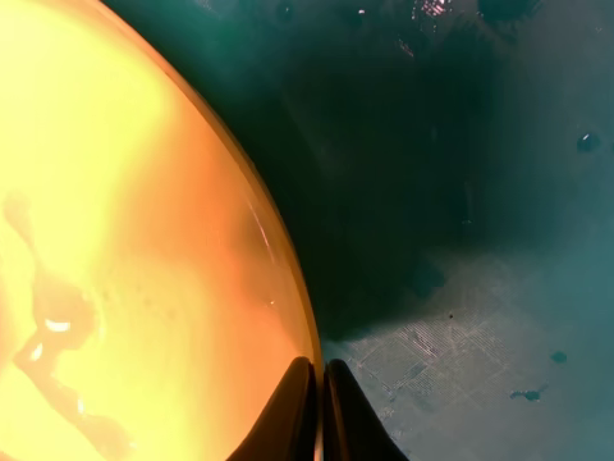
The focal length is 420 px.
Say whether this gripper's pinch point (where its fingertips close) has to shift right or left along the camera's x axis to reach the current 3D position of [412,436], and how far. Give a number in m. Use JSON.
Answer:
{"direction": "right", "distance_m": 0.027}

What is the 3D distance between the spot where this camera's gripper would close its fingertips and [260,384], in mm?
25

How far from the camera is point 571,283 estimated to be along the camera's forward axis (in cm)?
9.0

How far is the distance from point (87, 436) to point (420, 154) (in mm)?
134

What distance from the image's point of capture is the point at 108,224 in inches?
4.23

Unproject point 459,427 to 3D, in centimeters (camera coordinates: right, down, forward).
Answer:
(4.1, 5.2, 10.9)

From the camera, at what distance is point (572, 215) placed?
0.279 feet

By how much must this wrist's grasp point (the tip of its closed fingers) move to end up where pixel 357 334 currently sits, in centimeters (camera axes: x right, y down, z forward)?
(1.1, -0.8, 1.1)

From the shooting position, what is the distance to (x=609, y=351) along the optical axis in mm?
93

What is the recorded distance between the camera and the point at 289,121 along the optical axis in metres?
0.092

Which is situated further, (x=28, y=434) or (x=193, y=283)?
(x=28, y=434)

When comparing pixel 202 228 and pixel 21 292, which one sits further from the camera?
pixel 21 292

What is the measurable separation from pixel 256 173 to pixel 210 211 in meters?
0.015

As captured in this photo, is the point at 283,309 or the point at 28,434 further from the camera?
the point at 28,434

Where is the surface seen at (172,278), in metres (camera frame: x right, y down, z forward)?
(-0.035, 0.012, 0.108)

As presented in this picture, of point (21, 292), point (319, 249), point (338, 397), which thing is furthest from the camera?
point (21, 292)

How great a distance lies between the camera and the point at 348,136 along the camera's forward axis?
90 mm

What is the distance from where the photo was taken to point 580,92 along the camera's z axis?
77mm

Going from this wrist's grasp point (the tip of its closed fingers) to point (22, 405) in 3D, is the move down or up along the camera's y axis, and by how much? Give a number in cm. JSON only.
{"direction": "down", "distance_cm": 2.3}

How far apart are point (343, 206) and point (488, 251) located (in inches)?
1.33

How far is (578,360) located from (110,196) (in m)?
0.120

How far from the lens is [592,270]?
8.8 centimetres

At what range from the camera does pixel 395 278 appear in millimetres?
99

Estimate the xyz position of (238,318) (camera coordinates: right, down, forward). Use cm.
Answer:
(-1.8, 2.3, 10.8)

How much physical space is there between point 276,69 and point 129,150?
40mm

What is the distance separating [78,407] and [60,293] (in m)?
0.040

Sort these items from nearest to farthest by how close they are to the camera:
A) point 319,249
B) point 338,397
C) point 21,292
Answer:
point 338,397 < point 319,249 < point 21,292
